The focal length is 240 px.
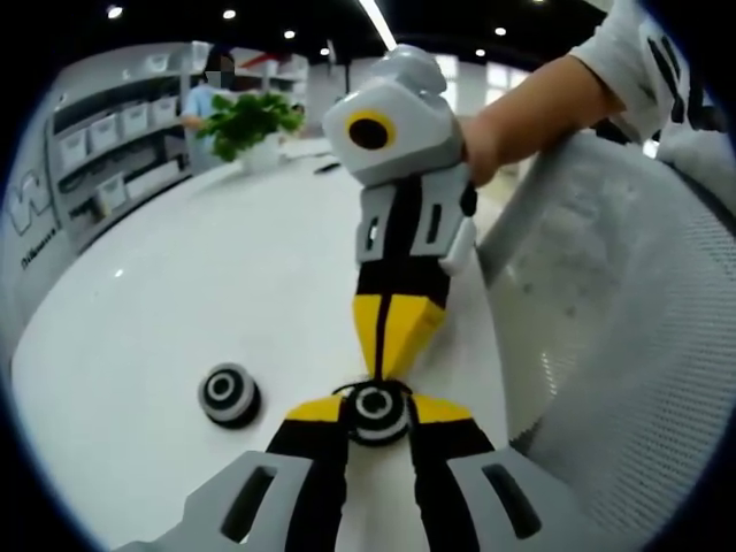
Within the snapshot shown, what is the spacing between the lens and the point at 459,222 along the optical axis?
0.398ft

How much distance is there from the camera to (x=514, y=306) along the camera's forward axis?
0.219m

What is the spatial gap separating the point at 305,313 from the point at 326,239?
0.420 feet

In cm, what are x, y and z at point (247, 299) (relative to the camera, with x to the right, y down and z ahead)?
(-12.3, 1.7, 21.4)

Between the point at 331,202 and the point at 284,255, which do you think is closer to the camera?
the point at 284,255

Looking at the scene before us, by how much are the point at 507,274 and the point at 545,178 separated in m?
0.120

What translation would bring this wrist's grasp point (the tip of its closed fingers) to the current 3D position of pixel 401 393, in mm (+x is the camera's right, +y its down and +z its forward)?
(12, 4, 11)

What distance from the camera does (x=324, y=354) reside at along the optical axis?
0.553 feet

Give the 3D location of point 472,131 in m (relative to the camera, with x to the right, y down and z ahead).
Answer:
(0.084, -0.130, 0.171)

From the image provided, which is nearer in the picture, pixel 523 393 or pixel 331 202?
pixel 523 393

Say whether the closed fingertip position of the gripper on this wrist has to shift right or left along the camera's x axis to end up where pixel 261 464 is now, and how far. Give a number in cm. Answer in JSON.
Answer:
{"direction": "left", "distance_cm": 3.5}

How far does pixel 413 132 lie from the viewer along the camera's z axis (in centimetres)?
11.5

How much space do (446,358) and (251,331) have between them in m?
0.156

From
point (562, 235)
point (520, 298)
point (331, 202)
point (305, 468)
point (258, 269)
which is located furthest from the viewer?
point (331, 202)

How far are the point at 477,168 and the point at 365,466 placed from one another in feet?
0.726

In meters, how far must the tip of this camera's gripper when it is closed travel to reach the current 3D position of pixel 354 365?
0.050

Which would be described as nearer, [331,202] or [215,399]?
[215,399]

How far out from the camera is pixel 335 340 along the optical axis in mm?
179

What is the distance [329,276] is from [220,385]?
14.9 centimetres

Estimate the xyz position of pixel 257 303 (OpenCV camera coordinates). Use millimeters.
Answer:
(-111, 20, 211)

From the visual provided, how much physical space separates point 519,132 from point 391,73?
0.151 m

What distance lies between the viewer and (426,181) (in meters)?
0.141

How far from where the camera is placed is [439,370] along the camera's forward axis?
15.7cm

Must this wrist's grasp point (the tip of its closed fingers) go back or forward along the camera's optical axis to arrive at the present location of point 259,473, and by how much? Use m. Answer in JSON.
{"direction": "back", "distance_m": 0.069}

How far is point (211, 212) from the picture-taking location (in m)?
0.431

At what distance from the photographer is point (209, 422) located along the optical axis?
117mm

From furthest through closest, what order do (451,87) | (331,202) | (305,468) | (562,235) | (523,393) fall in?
(451,87)
(331,202)
(562,235)
(523,393)
(305,468)
